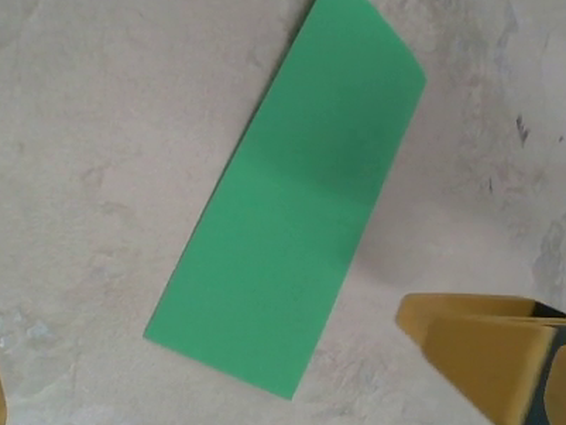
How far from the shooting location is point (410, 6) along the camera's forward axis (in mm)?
328

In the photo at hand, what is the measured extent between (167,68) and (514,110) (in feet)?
1.131

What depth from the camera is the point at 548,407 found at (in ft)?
0.325

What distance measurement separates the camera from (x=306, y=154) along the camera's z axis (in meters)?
0.275

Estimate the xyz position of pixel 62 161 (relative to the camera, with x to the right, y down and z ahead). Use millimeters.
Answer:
(-75, -17, 185)

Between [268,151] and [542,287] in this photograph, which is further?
[542,287]

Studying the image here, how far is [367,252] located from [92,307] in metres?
0.172

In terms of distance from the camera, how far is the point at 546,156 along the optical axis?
20.64 inches

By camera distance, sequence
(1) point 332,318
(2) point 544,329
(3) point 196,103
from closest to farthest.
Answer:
1. (2) point 544,329
2. (3) point 196,103
3. (1) point 332,318

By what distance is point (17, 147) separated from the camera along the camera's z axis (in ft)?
0.569

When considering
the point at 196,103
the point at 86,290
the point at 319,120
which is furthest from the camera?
the point at 319,120

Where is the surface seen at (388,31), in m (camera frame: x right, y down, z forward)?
(0.061, -0.105, 0.314)

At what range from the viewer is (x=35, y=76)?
0.174m

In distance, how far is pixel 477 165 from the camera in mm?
418

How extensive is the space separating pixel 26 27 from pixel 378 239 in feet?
0.743

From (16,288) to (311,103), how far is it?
16.0 centimetres

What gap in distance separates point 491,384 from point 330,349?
143mm

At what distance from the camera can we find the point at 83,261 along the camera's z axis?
0.642 ft

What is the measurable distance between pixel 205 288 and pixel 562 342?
13.6cm

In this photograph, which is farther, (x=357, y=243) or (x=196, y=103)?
(x=357, y=243)

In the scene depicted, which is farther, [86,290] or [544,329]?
[86,290]

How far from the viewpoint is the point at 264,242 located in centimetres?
26.1

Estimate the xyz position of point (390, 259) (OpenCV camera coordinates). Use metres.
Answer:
(0.066, 0.028, 0.343)
